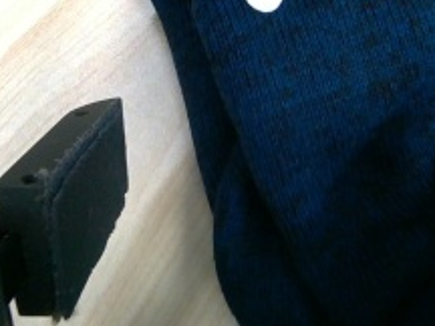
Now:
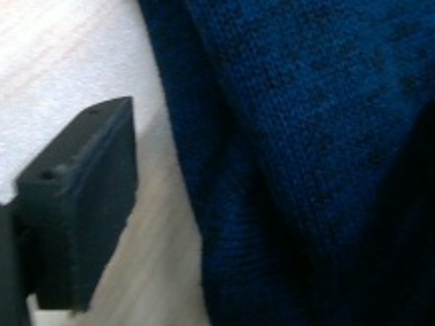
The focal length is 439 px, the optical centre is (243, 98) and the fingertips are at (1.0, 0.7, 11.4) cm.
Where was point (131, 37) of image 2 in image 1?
[160, 63]
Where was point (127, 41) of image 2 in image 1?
[157, 66]
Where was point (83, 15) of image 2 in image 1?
[121, 45]
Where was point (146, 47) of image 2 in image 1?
[172, 71]
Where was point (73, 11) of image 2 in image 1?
[113, 42]
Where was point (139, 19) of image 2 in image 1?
[167, 48]
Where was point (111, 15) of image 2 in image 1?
[144, 45]
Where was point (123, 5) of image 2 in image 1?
[154, 37]
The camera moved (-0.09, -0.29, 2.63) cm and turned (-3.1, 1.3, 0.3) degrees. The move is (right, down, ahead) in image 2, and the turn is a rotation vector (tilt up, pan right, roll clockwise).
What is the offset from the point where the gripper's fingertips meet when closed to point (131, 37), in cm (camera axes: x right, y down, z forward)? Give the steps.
Same point in image 1: (160, 63)
Lens distortion: small
Without the rotation = (160, 63) rotated by (3.1, -1.3, -0.3) degrees = (149, 39)
Parallax in x = 149 − 131 = 18 px
Pixels from centre = 149 − 243 = -94 px
Depth = (focal length × move right − pixels from centre × move ahead) ÷ parallax = (439 × (-0.09) − (-94) × 2.63) ÷ 18 = (-39.51 − (-247.22)) ÷ 18 = 207.71 ÷ 18 = 11.5 cm
Right of the camera = (x − centre x) × depth ÷ focal length = (131 − 243) × 11.5 ÷ 439 = -2.9 cm
Down from the camera = (y − centre y) × depth ÷ focal length = (37 − 98) × 11.5 ÷ 439 = -1.6 cm
From the fingertips = (right, down, depth) − fingertips = (-2.9, -1.6, 11.5) − (1.0, 0.7, 11.4) = (-3.9, -2.3, 0.1) cm
Is that point where the fingertips would close? no
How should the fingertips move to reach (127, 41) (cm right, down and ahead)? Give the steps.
Same point in image 1: (157, 66)
Lens distortion: small
Without the rotation = (157, 66) rotated by (3.1, -1.3, -0.3) degrees = (146, 42)
Parallax in x = 146 − 127 = 19 px
Pixels from centre = 146 − 243 = -97 px
Depth = (focal length × move right − pixels from centre × move ahead) ÷ parallax = (439 × (-0.09) − (-97) × 2.63) ÷ 19 = (-39.51 − (-255.11)) ÷ 19 = 215.6 ÷ 19 = 11.3 cm
Right of the camera = (x − centre x) × depth ÷ focal length = (127 − 243) × 11.3 ÷ 439 = -3.0 cm
Down from the camera = (y − centre y) × depth ÷ focal length = (41 − 98) × 11.3 ÷ 439 = -1.5 cm
From the fingertips = (right, down, depth) − fingertips = (-3.0, -1.5, 11.3) − (1.0, 0.7, 11.4) = (-4.0, -2.2, -0.1) cm
Is that point where the fingertips would close? no
